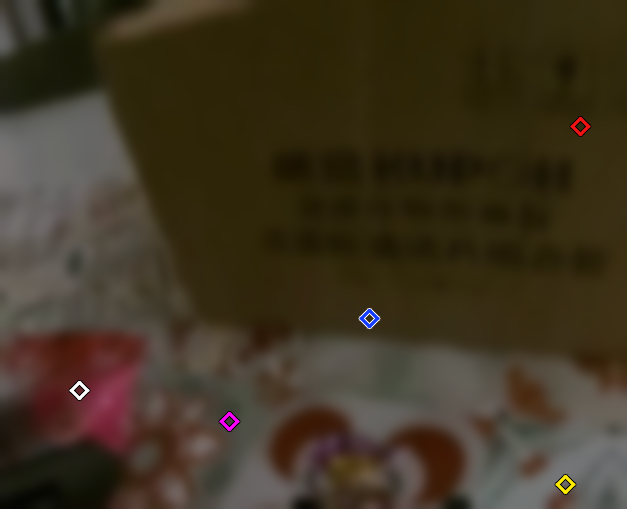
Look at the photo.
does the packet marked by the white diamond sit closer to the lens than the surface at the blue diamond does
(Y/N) Y
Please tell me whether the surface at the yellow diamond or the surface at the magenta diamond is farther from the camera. The surface at the magenta diamond is further away.
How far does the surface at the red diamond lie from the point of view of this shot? Somewhere near 150mm.
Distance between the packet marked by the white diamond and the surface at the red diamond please I'd say 154mm.
